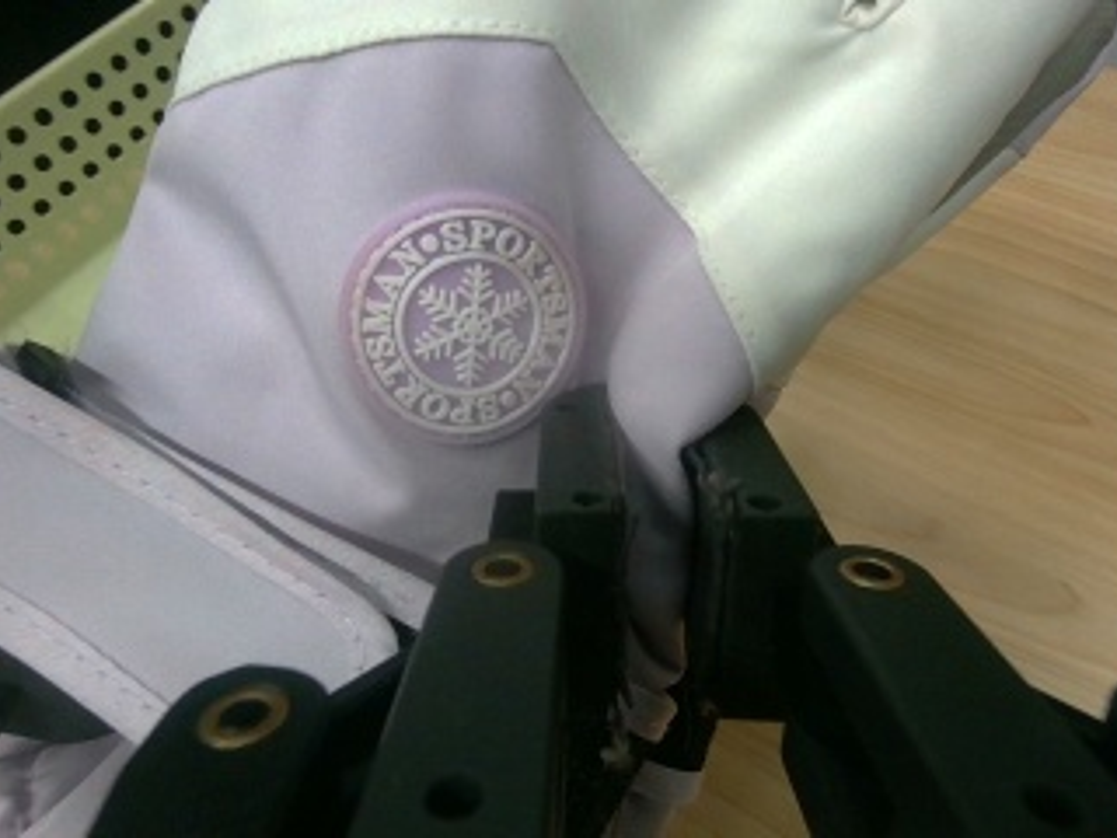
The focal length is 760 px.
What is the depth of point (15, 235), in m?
0.373
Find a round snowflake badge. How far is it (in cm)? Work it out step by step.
Location: (462, 302)
Edges: (445, 206), (488, 439)
Apparent span = √((488 - 445)² + (439 - 206)²) = 237 px
Physical span ≈ 3.2 cm
Distance = focal length · physical span / apparent span = 760 · 3.2 / 237 = 10.3 cm
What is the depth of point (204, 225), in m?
0.096
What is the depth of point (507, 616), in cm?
6.4
